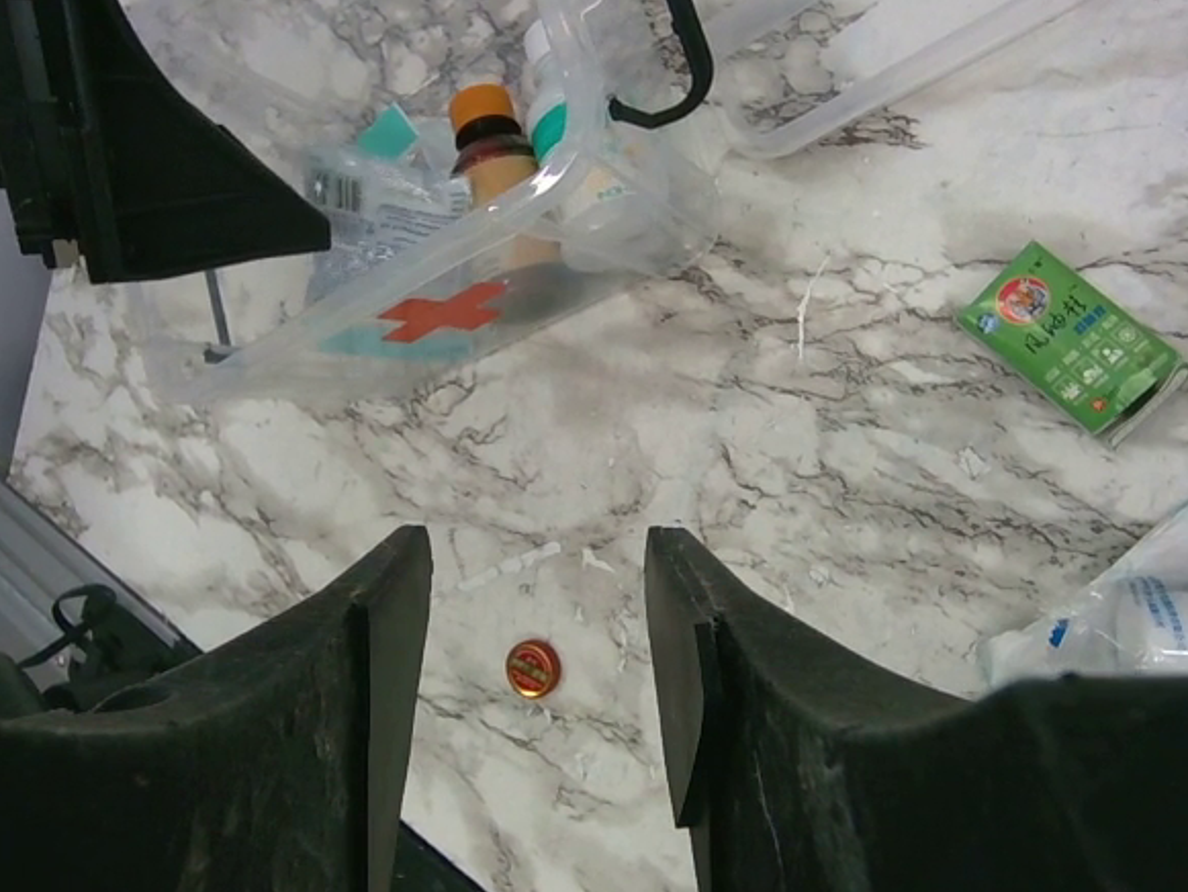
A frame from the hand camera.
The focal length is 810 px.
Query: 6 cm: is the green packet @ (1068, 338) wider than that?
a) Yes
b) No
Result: b) No
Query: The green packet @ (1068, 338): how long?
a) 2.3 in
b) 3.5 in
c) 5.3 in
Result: a) 2.3 in
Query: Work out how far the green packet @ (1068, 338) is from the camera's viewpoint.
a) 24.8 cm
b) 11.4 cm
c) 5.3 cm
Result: a) 24.8 cm
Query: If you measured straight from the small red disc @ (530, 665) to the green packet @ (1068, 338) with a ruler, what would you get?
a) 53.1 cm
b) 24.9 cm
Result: b) 24.9 cm
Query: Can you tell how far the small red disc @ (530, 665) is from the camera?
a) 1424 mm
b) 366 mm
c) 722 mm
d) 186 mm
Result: b) 366 mm
